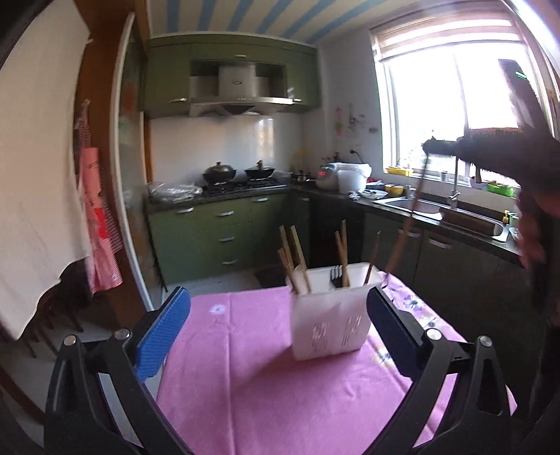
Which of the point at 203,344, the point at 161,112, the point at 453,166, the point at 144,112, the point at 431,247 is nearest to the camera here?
the point at 203,344

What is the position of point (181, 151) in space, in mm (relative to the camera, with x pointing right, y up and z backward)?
(-973, 786, -1923)

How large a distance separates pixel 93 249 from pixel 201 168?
56.55 inches

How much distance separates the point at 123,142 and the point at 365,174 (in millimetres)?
1644

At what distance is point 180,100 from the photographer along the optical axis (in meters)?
1.458

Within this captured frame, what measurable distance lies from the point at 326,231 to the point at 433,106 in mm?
1321

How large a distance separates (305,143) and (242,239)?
136.1 cm

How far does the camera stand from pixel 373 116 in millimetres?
1527

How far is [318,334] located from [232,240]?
1612mm

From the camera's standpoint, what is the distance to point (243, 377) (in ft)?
0.985

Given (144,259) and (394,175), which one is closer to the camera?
(144,259)

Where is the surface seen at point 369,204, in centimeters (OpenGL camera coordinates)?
(52.3, 14.4, -114.4)

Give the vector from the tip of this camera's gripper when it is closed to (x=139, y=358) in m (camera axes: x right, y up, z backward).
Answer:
(-0.053, -0.015, 0.072)

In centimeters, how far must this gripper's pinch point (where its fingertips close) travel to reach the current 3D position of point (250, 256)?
187.0

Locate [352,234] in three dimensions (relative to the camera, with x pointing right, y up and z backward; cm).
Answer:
(47.1, -3.3, -130.8)

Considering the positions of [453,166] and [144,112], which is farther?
[144,112]

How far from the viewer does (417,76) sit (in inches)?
43.37

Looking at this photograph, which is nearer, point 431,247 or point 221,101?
point 431,247

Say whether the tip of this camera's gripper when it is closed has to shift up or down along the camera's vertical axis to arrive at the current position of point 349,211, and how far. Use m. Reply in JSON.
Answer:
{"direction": "up", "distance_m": 0.149}

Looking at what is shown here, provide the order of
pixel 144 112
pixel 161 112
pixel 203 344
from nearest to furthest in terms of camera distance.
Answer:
1. pixel 203 344
2. pixel 144 112
3. pixel 161 112

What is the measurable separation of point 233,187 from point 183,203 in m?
0.524

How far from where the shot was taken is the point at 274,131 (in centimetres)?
229.3

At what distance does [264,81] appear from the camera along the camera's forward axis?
2036 mm

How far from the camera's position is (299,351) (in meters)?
0.323

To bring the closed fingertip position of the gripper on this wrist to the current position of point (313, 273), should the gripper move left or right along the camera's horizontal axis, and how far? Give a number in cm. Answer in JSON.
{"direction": "right", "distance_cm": 5.6}

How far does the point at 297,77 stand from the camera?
1.805 m

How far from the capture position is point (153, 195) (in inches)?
59.98
